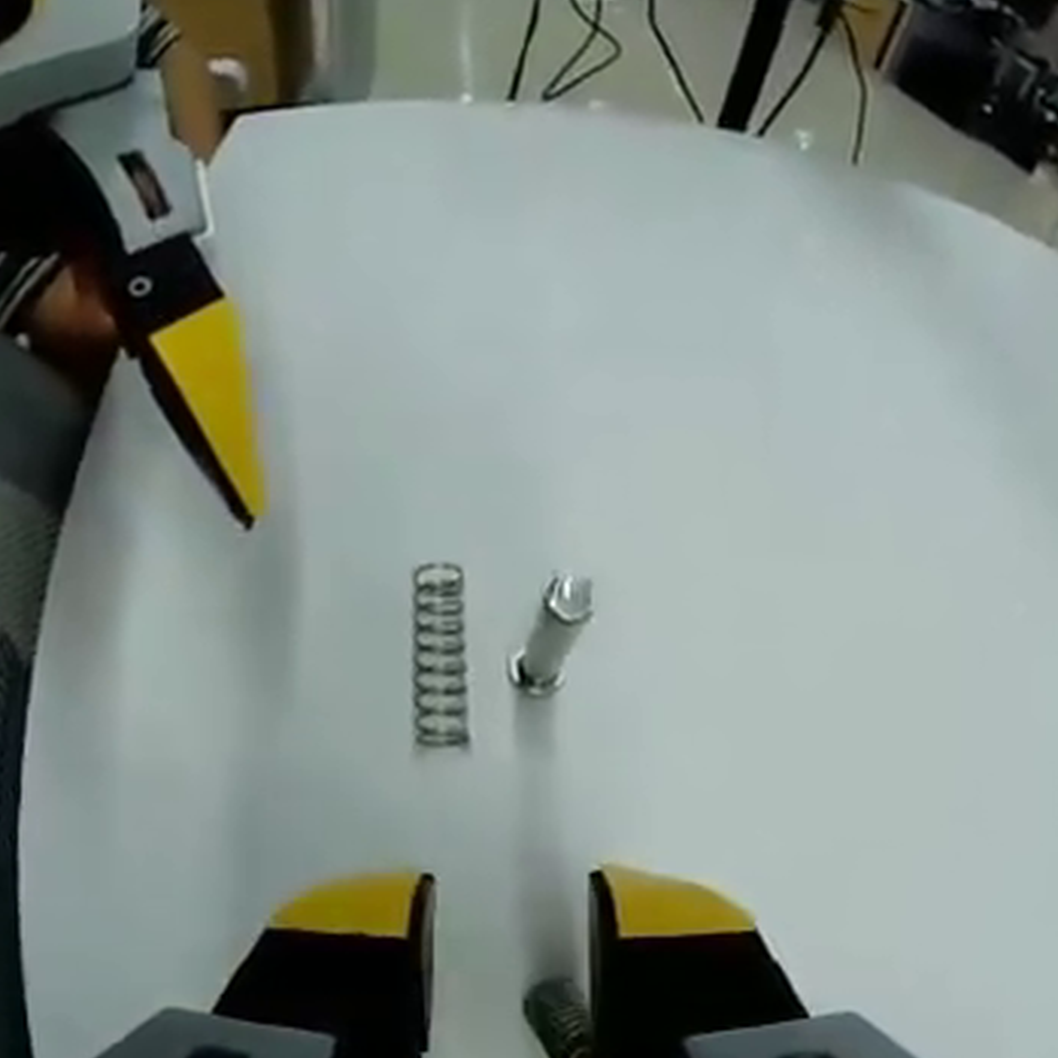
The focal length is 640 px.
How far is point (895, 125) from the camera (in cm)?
208.8
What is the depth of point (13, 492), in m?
0.192
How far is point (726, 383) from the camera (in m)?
0.242
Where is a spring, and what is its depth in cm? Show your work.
Location: (441, 674)
Endpoints: (441, 565), (441, 747)
Size in the image = 747 - 565 = 182 px
True size ~ 5.6 cm
Distance from the camera = focal length * true size / size in the image = 640 * 5.6 / 182 = 19.7 cm
